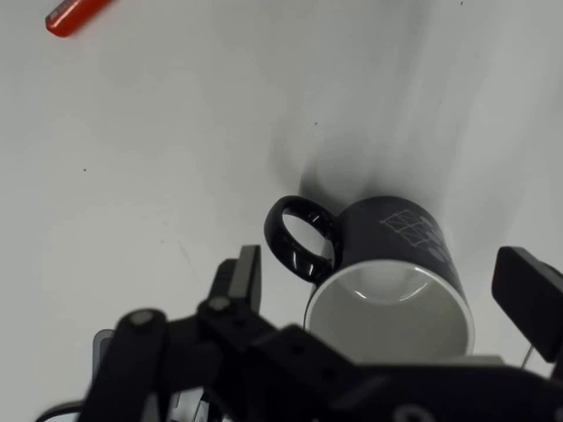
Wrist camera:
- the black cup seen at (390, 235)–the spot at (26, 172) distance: 28.1 centimeters
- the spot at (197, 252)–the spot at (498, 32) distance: 24.8 centimeters
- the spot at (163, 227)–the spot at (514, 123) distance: 25.0 centimeters
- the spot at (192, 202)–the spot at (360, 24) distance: 16.6 centimeters
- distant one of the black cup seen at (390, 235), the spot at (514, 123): the spot at (514, 123)
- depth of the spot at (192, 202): 31.8 centimeters
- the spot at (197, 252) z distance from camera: 33.2 centimeters
